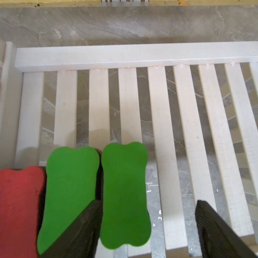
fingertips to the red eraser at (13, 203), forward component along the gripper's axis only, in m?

approx. 0.005 m

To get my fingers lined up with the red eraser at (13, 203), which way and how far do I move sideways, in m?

left 0.093 m

